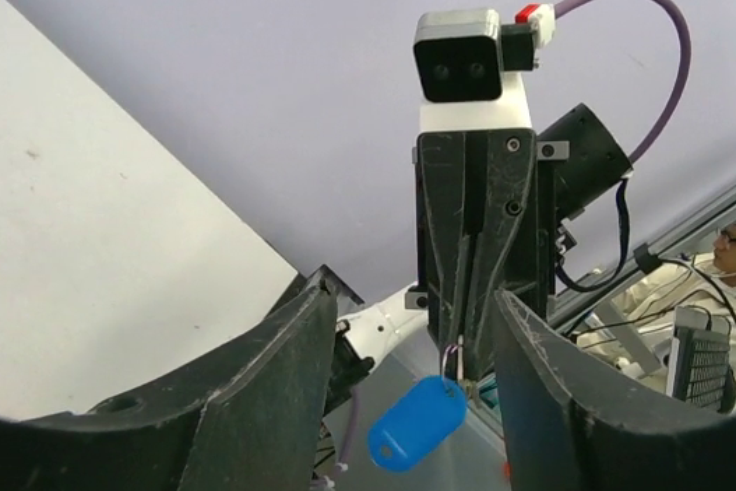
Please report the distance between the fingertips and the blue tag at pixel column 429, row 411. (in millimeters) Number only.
69
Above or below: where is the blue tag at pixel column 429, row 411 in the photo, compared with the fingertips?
below
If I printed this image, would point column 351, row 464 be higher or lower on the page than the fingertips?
lower
